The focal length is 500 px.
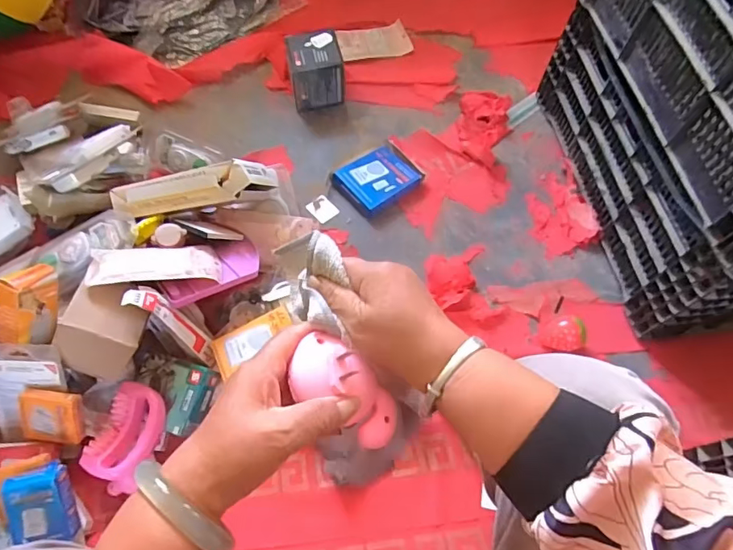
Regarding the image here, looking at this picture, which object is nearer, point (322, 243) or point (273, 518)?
point (322, 243)

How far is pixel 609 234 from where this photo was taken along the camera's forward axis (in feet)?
3.13

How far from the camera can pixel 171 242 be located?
0.78m

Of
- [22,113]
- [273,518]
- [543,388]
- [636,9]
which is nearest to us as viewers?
[543,388]

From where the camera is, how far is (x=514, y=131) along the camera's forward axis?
3.632 ft

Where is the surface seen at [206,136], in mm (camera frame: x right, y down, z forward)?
(-340, -293, 1031)

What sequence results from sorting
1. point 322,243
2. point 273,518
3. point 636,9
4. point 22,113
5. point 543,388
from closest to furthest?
point 543,388 < point 322,243 < point 273,518 < point 636,9 < point 22,113

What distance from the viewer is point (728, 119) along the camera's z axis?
66.9 cm

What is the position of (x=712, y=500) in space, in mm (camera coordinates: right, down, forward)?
(176, 115, 267)

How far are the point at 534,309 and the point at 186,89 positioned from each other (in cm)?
88.4

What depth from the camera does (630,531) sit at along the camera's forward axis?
0.26 meters

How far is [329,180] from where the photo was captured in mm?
1014

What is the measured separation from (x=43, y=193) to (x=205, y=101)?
42.8cm

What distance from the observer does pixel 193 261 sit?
763 millimetres

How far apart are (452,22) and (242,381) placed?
4.065 ft

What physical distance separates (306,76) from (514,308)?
24.98 inches

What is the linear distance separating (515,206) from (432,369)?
2.533 feet

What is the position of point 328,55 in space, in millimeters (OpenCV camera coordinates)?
(-82, -466, 1051)

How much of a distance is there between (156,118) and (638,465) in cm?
109.7

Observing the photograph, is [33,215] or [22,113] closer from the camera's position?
[33,215]

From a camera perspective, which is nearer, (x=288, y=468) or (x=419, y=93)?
(x=288, y=468)

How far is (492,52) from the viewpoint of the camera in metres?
1.24

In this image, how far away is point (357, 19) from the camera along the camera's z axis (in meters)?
1.25
